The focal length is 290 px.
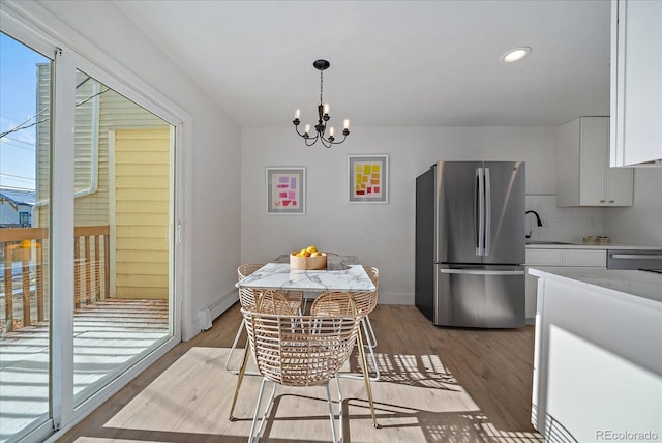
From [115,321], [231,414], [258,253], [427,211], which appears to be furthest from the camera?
[258,253]

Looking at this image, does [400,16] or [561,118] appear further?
[561,118]

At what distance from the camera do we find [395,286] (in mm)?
4035

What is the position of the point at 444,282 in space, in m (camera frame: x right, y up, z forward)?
(1.24, -0.66, 3.14)

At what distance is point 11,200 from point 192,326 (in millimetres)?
1859

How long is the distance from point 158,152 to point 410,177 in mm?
3026

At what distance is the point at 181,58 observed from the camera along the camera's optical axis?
7.81 feet

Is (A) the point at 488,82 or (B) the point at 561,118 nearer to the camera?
(A) the point at 488,82

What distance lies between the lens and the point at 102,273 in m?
1.91

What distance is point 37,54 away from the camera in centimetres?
143

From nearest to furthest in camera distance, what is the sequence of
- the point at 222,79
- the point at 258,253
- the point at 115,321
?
the point at 115,321, the point at 222,79, the point at 258,253

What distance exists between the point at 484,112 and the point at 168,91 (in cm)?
341

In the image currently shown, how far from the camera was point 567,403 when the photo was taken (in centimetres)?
134

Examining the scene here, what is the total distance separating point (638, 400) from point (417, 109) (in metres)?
3.10

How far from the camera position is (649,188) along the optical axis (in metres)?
3.25

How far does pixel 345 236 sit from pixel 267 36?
265 cm

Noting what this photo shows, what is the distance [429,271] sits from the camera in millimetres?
3344

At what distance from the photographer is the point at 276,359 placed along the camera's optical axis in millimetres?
1343

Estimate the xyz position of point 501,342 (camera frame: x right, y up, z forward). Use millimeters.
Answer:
(1690, -1197, 2838)

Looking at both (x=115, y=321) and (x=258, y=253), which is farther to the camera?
(x=258, y=253)

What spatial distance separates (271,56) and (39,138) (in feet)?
5.23

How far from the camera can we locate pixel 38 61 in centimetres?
144

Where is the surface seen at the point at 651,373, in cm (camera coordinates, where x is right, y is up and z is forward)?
(110, -52, 98)
